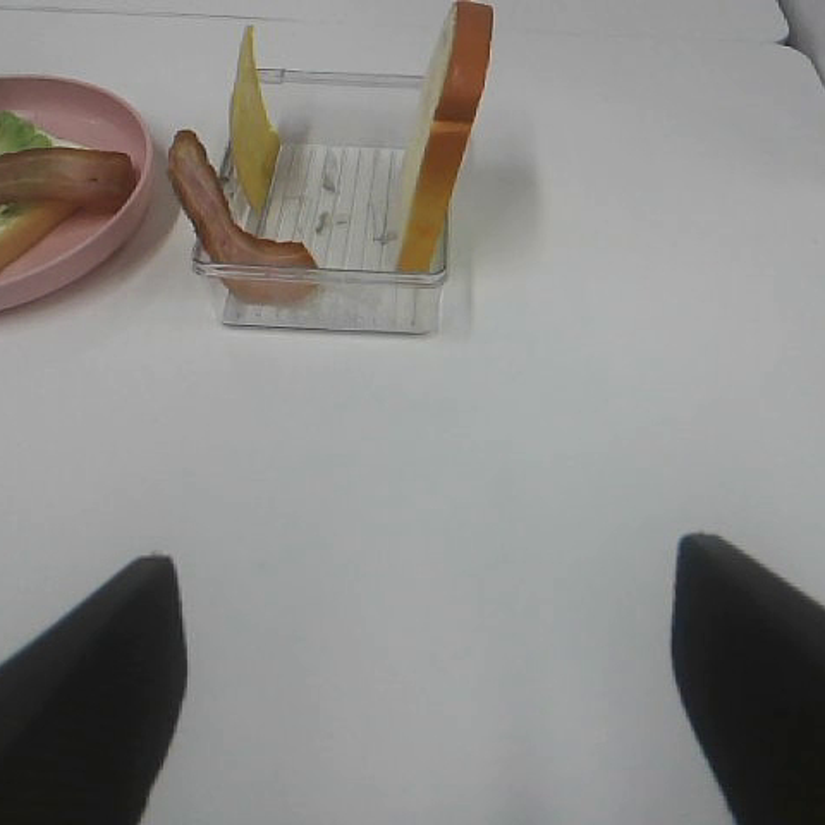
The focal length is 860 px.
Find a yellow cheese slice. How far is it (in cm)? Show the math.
Pixel: (253, 133)
Opposite edges: (241, 41), (263, 204)
Apparent size = sqrt((263 - 241)**2 + (204 - 41)**2) = 164 px
Physical size ~ 9.5 cm
Depth = focal length * physical size / apparent size = 860 * 9.5 / 164 = 49.8 cm
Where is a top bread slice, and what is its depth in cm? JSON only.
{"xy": [452, 81], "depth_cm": 41.3}
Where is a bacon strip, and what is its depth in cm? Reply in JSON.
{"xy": [93, 179], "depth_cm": 51.8}
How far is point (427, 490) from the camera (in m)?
0.411
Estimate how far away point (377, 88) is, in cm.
55.4
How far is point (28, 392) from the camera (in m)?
0.446
